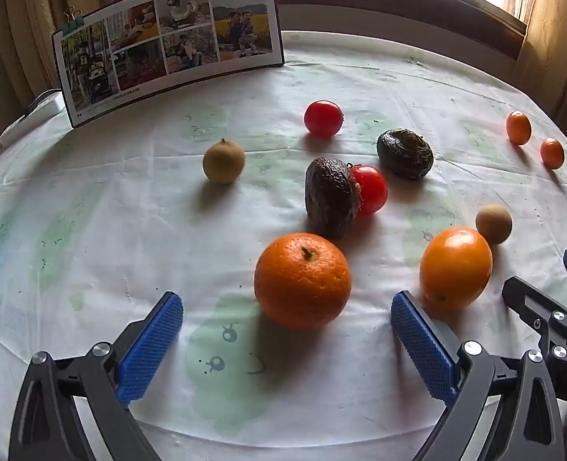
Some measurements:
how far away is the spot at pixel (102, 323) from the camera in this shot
It's 10.6 cm away.
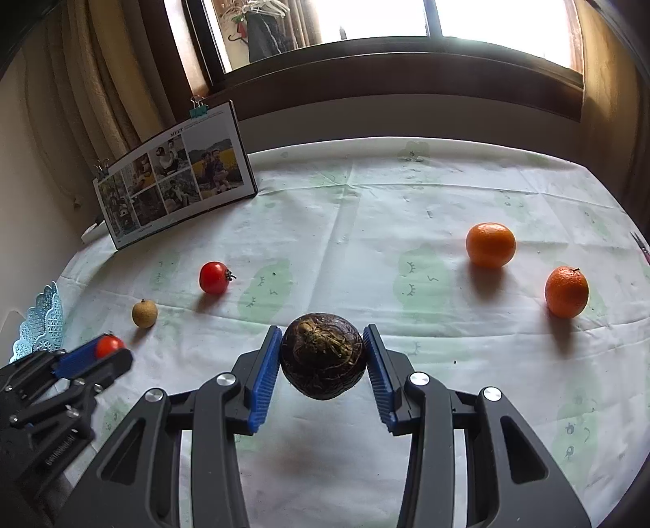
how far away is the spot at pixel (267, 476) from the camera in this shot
It's 10.0 cm away.
